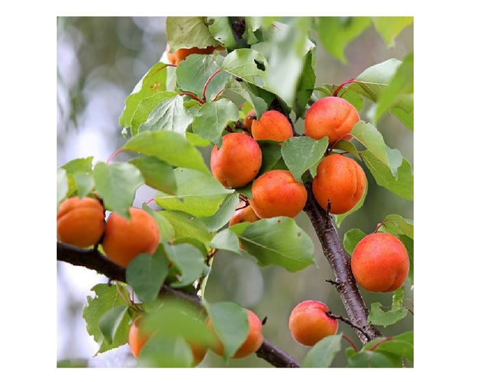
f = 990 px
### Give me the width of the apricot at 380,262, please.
4.8 centimeters

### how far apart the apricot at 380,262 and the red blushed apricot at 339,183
7.4 centimeters

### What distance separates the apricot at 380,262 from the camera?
81.7 centimeters

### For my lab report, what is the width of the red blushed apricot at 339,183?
4.4 centimeters

